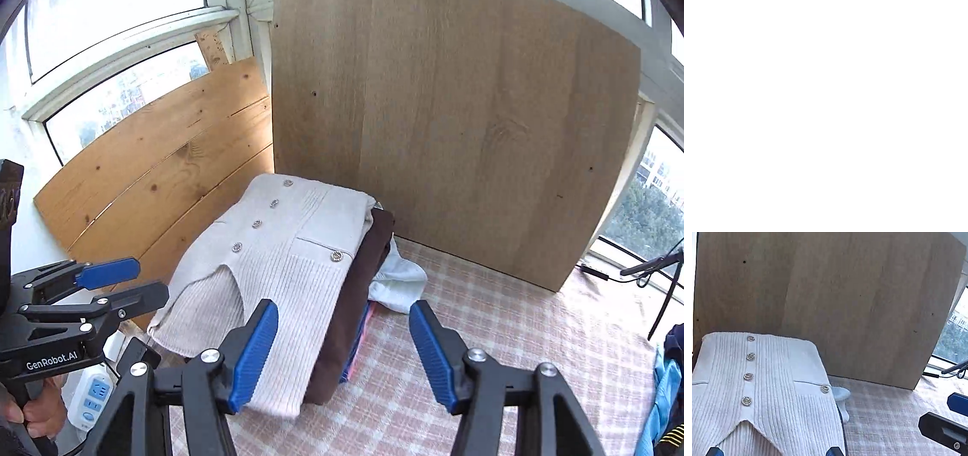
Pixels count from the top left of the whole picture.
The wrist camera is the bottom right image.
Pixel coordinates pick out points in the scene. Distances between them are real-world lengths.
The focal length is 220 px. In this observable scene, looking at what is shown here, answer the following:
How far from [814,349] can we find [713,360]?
149mm

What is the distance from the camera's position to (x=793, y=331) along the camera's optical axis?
41.5cm

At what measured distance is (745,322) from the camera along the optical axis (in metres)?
0.39

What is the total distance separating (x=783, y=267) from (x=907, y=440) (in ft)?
1.37

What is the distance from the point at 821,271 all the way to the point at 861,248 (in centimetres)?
8.8

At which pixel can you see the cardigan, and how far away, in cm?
[757, 422], 20.2 cm

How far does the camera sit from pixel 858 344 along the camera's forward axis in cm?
45.8

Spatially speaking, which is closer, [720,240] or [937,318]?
[720,240]

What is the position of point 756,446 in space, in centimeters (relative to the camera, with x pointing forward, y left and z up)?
(19.0, 7.1, -10.0)

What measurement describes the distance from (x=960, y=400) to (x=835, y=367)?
0.32 metres

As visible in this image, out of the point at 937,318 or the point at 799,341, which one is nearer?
the point at 799,341

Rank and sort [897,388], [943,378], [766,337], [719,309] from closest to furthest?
[766,337]
[719,309]
[897,388]
[943,378]

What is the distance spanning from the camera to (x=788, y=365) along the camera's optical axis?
283 mm

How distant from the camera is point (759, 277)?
1.175 feet

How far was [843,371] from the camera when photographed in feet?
1.58

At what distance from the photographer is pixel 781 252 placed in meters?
0.35

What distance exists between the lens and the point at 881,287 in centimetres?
41.4

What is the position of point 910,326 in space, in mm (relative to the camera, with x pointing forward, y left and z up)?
(465, -179, 46)
